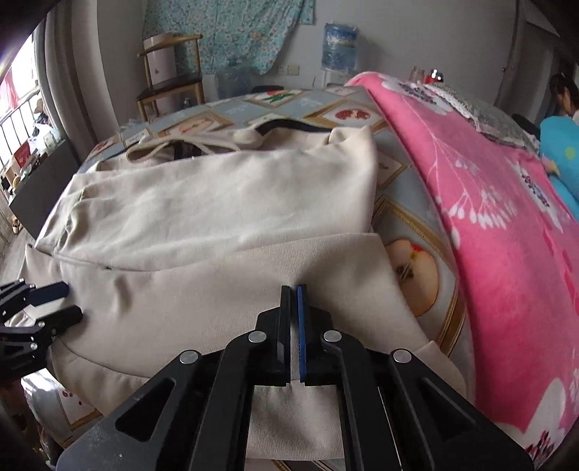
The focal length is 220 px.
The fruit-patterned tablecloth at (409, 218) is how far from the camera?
approximately 8.0 in
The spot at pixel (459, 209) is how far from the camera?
approximately 8.9 in
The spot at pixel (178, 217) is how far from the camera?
approximately 7.9 in
